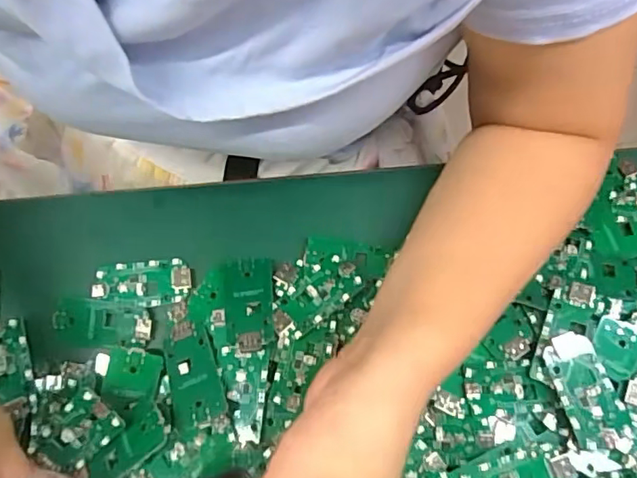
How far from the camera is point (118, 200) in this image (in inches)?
14.67

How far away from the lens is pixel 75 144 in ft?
1.345

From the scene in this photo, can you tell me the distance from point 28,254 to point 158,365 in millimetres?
121

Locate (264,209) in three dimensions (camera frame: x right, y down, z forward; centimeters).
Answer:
(-3.7, -2.0, 36.9)

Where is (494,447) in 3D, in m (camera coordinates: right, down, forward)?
(0.103, 0.122, 0.317)

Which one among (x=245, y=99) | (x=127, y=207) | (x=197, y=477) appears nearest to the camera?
(x=245, y=99)

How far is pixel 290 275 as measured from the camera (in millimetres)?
353

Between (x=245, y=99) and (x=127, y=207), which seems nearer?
(x=245, y=99)

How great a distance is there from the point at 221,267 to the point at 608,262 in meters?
0.252

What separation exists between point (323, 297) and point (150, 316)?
11.4cm

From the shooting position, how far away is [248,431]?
31.6 centimetres

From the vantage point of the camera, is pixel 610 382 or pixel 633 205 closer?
pixel 610 382

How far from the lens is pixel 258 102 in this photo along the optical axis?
0.240 m

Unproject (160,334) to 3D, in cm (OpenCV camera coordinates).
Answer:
(-10.2, 6.1, 35.0)

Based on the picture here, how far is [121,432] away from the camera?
31.1 centimetres

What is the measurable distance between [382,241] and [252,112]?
0.148 meters

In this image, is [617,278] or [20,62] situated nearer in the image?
[20,62]

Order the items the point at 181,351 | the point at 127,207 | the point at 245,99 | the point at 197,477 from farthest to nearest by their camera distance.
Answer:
the point at 127,207 > the point at 181,351 > the point at 197,477 > the point at 245,99

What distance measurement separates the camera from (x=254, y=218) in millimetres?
368

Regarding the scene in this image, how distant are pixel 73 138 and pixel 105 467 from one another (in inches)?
9.40

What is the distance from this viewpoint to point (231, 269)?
1.162 ft

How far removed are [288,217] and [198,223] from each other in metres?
0.061

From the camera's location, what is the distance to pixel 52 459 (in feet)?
1.028
